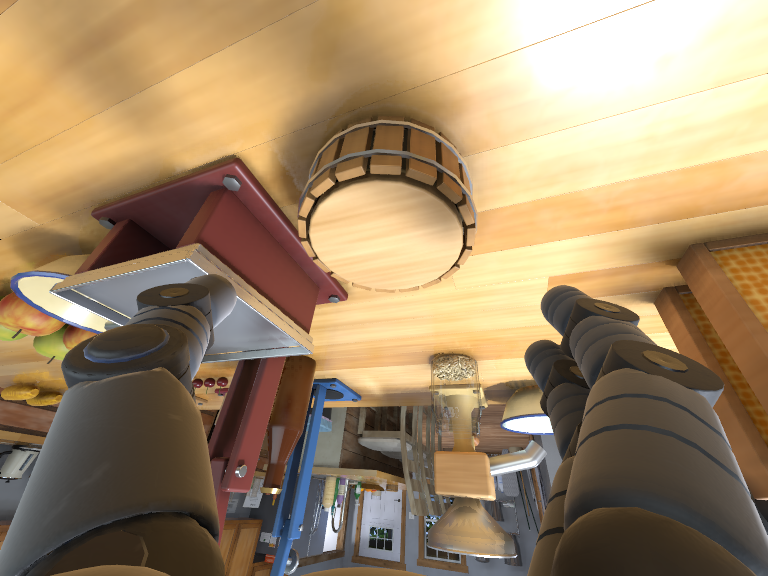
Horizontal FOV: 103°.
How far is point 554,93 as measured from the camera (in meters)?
0.188

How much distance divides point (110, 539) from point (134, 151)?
0.964 feet

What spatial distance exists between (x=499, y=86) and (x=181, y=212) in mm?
276

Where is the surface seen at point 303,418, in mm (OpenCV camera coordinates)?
(-139, 226, 527)

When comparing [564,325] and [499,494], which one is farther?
[499,494]

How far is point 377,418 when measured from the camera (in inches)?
128.58

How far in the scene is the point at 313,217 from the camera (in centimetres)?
20.4

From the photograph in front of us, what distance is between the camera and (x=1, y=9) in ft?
0.569

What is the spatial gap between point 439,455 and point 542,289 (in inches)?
15.95

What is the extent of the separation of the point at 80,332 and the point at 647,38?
68.9 centimetres

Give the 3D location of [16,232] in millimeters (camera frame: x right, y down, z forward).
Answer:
(-406, -61, 336)

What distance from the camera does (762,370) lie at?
22.2cm

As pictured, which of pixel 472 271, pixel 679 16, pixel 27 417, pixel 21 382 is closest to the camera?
pixel 679 16

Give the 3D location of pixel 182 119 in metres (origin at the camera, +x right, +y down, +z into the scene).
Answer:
(-0.145, -0.121, 0.218)

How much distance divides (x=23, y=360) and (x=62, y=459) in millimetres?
1062

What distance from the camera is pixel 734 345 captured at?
0.244 meters

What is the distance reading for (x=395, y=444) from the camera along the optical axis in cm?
270.7

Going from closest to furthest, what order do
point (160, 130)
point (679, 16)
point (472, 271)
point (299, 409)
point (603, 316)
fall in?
point (603, 316), point (679, 16), point (160, 130), point (472, 271), point (299, 409)

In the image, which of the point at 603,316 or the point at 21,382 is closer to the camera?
the point at 603,316

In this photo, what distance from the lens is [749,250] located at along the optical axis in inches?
10.30

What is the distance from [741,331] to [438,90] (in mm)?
292

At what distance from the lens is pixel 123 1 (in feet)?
0.546

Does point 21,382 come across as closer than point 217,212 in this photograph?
No
